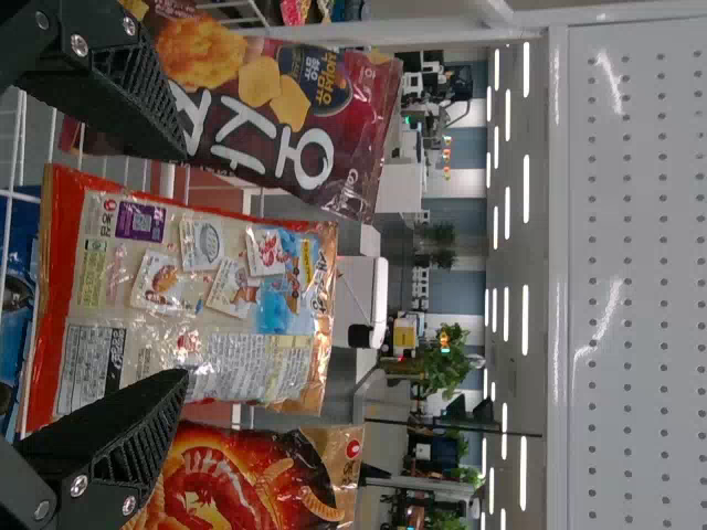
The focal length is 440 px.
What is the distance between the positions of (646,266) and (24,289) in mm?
492

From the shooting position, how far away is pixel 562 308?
0.331 m

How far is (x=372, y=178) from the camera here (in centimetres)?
38.9

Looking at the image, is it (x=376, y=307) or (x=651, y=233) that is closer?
(x=651, y=233)

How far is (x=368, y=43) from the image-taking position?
38.6cm

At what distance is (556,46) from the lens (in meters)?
0.353

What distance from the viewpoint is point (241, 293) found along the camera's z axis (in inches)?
12.89

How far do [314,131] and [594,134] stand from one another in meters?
0.223

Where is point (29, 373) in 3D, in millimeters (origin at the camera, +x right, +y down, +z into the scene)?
(-213, 72, 279)

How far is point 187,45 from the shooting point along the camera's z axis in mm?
319

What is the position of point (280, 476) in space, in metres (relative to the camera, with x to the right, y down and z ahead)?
(-0.057, 0.157, 0.317)

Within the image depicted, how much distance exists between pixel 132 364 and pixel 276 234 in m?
0.139

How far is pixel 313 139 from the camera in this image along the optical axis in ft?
1.160

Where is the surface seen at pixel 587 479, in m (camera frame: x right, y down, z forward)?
(0.163, 0.156, 0.308)

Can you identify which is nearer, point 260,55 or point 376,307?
point 260,55

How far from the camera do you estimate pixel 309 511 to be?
324mm

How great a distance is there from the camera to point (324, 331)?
0.375 metres

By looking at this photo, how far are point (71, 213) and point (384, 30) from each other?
29.0 cm

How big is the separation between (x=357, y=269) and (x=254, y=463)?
3.057 m

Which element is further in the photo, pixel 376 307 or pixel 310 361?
pixel 376 307

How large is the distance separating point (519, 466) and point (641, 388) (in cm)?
581.5
